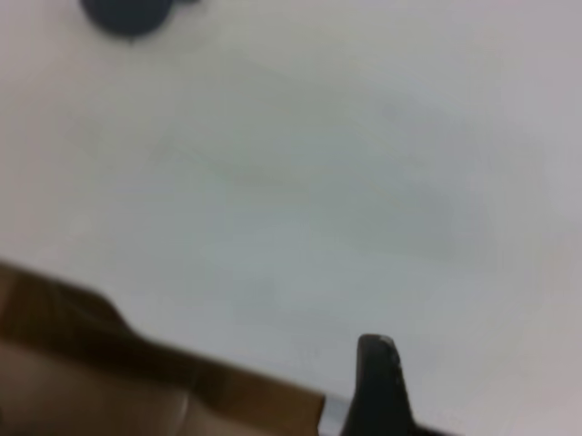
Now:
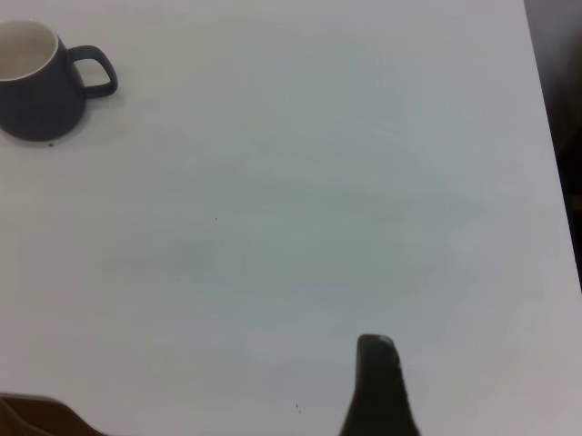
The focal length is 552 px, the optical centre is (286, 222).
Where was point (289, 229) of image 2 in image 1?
[342, 173]
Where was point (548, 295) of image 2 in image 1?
[578, 290]
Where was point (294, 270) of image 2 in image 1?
[338, 214]
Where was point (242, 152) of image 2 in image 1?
[312, 86]
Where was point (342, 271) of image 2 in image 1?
[383, 224]
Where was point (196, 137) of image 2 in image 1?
[271, 62]
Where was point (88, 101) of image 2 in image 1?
[174, 4]
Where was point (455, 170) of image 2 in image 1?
[520, 147]
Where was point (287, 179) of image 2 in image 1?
[351, 123]
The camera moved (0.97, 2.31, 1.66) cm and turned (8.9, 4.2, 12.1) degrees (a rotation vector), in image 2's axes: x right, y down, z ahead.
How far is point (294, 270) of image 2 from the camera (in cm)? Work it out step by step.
Same point in image 1: (338, 214)
Lens distortion: small
Corrected for the turn = (338, 214) rotated by (-8.9, -4.2, -12.1) degrees = (304, 293)
Disparity in y = 293 - 270 = 23 px
Pixels from centre = 293 - 222 = 71 px
Depth = (focal length · move down - pixels from centre · move ahead) / disparity = (552 · 2.31 - 71 · 1.66) / 23 = (1275.12 - 117.86) / 23 = 1157.26 / 23 = 50.3 cm
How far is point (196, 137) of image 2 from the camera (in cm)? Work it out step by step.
Same point in image 1: (271, 62)
Lens distortion: small
Corrected for the turn = (271, 62) rotated by (-8.9, -4.2, -12.1) degrees = (208, 161)
Disparity in y = 161 - 137 = 24 px
Pixels from centre = 161 - 222 = -61 px
Depth = (focal length · move down - pixels from centre · move ahead) / disparity = (552 · 2.31 - (-61) · 1.66) / 24 = (1275.12 - (-101.26)) / 24 = 1376.38 / 24 = 57.3 cm
